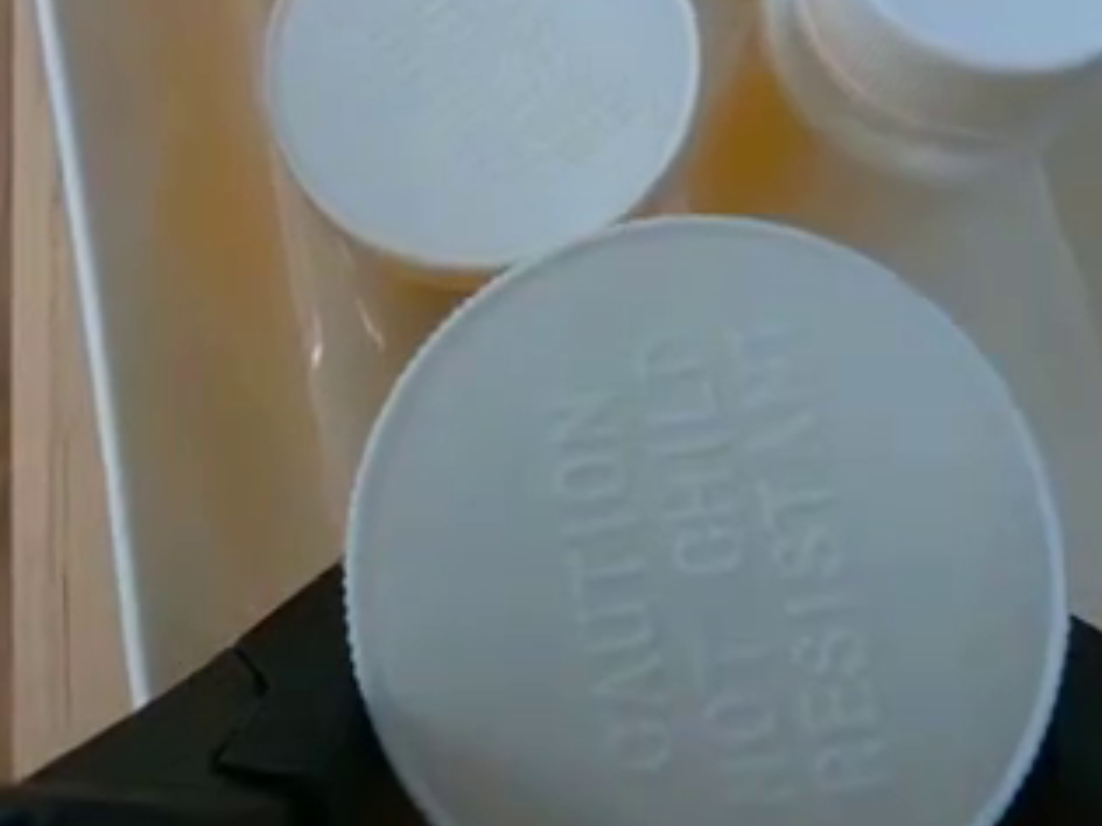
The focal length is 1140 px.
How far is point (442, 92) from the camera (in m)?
0.12
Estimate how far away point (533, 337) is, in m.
0.08
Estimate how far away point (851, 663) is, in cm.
7.5
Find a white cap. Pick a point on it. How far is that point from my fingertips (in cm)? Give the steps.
Where the fingertips would meet: at (672, 573), depth ≈ 11.0 cm
White cap: at (704, 579), depth ≈ 7.6 cm
Ahead = object depth - fingertip depth = 7.6 - 11.0 = -3.4 cm
Right of the fingertips ≈ -0.1 cm
Down from the fingertips ≈ -0.5 cm
Straight-line distance = √(ahead² + right² + down²) = √((-3.4)² + (-0.1)² + (-0.5)²) = 3.4 cm
